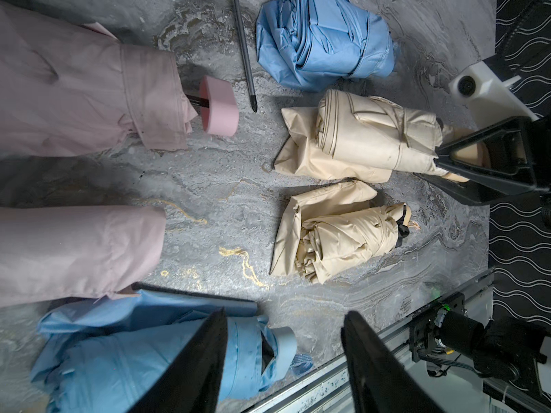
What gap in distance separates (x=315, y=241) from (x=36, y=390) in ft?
0.771

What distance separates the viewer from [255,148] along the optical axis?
0.243 metres

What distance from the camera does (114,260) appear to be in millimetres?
151

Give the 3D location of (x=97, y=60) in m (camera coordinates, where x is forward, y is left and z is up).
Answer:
(0.126, 0.095, 0.074)

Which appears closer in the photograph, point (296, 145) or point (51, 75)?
point (51, 75)

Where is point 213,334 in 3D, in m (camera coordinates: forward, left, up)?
(0.085, 0.021, -0.042)

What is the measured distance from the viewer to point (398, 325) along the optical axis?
398mm

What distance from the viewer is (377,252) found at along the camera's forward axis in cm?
28.8

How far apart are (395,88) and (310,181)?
0.217m

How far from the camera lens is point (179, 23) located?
0.199m

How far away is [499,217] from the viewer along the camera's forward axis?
0.586m

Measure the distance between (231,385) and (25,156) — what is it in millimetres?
218

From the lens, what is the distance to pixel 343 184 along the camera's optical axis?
0.298 meters

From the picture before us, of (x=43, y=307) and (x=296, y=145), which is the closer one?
(x=43, y=307)

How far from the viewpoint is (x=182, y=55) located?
20.2 cm

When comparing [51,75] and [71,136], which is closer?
[51,75]

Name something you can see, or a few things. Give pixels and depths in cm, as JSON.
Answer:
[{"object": "pink umbrella", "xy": [68, 97], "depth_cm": 12.8}, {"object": "cream sleeve", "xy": [295, 157], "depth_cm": 24.8}]

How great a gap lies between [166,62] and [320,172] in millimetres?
164
